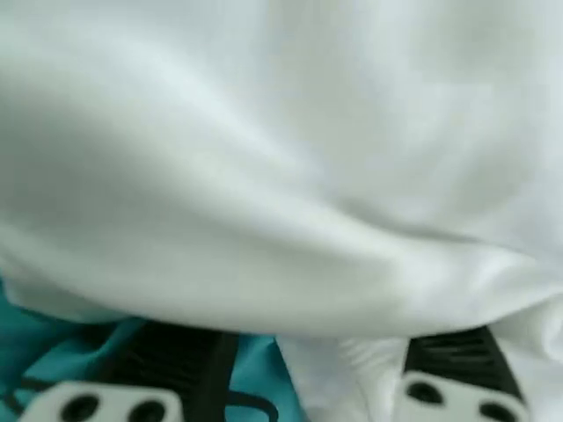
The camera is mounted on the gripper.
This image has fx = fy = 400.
I want to know how far the surface at (176, 371) is from the camera. A rough figure will do. 4 in
depth from camera for the surface at (434, 348)
A rough figure will do. 5 in
Could you tell me how far apart the surface at (147, 363) and the surface at (494, 361) really are? A rough figure will do. 4 in
How far apart, point to point, are the surface at (176, 371) and the surface at (434, 348)? A rough figure will do. 3 in
